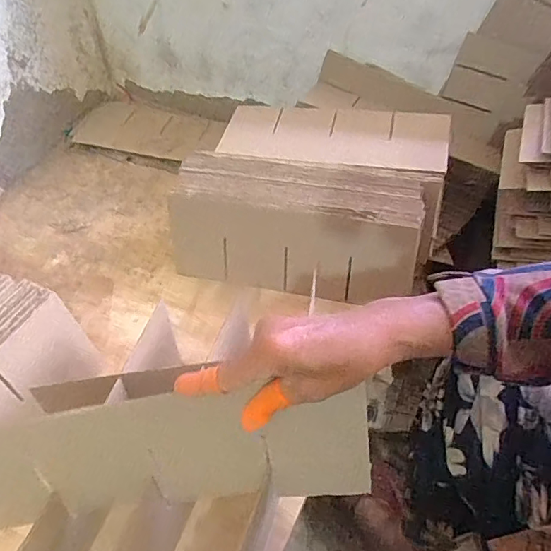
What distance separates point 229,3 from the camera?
892mm

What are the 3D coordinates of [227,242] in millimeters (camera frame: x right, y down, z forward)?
(-69, -47, 707)

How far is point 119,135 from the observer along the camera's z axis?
102.4cm

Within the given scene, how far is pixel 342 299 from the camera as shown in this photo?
27.09 inches

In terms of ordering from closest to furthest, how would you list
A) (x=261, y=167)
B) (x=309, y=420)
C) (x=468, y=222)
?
(x=309, y=420)
(x=261, y=167)
(x=468, y=222)

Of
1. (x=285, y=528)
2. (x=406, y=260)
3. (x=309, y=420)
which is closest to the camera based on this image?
(x=309, y=420)

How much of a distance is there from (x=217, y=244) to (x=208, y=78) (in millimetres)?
471

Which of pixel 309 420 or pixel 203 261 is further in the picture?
pixel 203 261

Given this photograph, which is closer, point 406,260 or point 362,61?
point 406,260

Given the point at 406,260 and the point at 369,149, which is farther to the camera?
the point at 369,149

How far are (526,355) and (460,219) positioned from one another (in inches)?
19.29

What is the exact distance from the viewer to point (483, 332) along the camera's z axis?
33.3 centimetres

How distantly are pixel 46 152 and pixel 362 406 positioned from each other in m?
0.860

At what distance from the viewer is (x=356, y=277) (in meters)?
0.668

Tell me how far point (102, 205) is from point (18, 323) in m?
0.384

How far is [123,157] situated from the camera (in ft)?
3.178

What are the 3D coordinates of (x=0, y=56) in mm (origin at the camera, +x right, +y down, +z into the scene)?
(-472, -376, 841)

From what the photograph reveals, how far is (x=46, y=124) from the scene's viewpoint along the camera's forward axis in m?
0.963

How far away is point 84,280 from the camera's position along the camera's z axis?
75.7 cm

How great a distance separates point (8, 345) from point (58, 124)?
613mm

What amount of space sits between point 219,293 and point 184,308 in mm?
56

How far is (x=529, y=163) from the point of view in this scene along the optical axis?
2.024 ft

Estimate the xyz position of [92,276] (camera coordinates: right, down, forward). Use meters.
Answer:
(-0.285, 0.002, 0.762)
